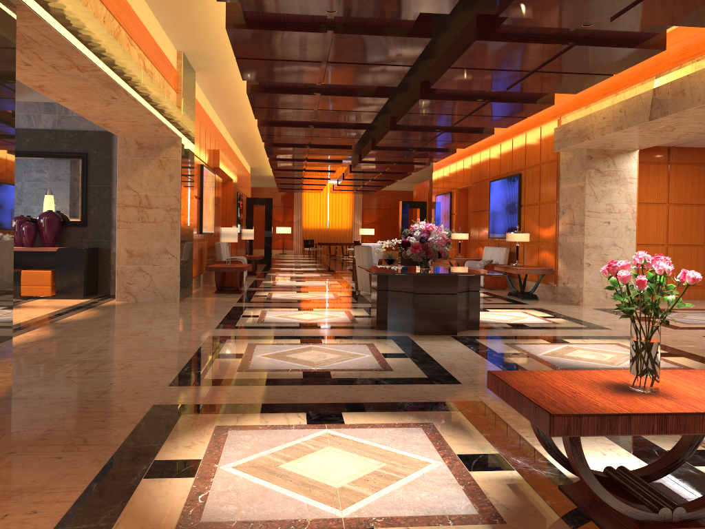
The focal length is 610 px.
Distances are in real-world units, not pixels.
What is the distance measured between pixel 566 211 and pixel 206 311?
22.0ft

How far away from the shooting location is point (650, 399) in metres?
2.47

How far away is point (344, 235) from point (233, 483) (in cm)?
3194

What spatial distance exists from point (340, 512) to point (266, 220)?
20691 millimetres

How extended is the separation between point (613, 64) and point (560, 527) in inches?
248

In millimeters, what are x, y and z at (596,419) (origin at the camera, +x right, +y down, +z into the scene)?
(900, 663, 2250)

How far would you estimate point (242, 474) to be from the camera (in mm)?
2975

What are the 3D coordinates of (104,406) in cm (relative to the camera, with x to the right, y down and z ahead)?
(-167, 111, 410)

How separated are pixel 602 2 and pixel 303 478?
4782 mm

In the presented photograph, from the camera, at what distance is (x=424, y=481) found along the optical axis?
2.94 meters

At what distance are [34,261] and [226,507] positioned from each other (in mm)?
9867

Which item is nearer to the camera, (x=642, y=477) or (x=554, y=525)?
(x=554, y=525)

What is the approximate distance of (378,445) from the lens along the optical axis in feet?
11.2

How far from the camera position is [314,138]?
13.4 m

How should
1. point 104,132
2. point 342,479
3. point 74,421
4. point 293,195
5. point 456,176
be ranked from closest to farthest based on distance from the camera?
1. point 342,479
2. point 74,421
3. point 104,132
4. point 456,176
5. point 293,195

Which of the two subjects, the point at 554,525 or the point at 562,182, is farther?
the point at 562,182

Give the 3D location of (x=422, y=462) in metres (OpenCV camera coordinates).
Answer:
(0.36, 1.16, 3.18)

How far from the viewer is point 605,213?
34.8ft

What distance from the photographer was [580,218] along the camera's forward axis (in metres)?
10.7

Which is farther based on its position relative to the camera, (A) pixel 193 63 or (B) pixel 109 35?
(A) pixel 193 63

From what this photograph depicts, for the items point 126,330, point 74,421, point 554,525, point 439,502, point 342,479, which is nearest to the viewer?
point 554,525

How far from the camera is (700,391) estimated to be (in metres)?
2.61

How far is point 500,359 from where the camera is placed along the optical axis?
19.3 feet
